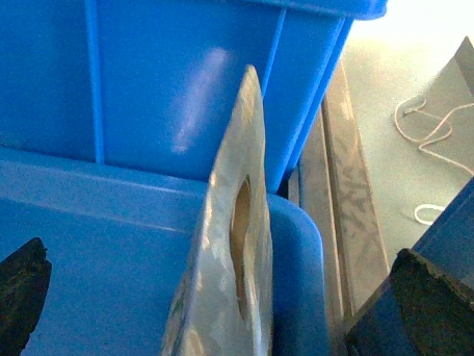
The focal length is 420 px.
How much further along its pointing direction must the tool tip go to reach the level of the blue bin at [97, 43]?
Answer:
approximately 144mm
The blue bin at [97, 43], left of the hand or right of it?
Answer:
left
